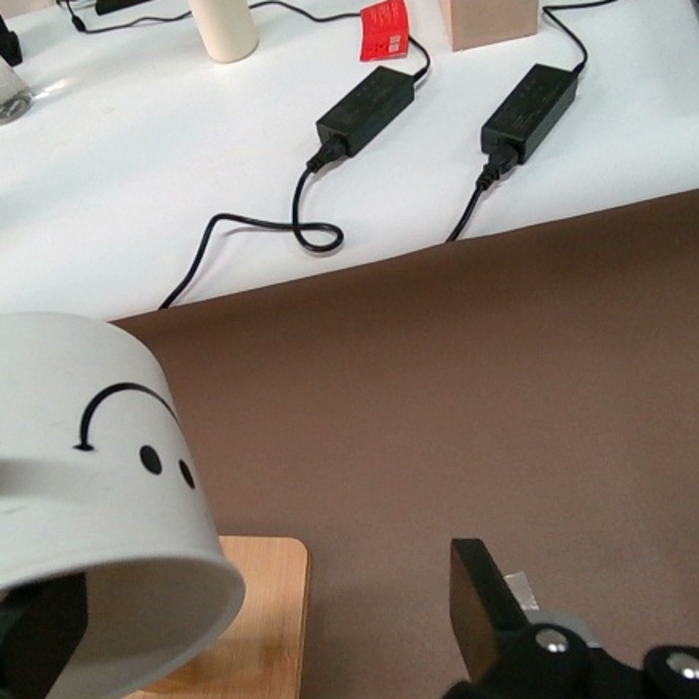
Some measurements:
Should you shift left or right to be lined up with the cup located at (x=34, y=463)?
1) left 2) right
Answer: 1
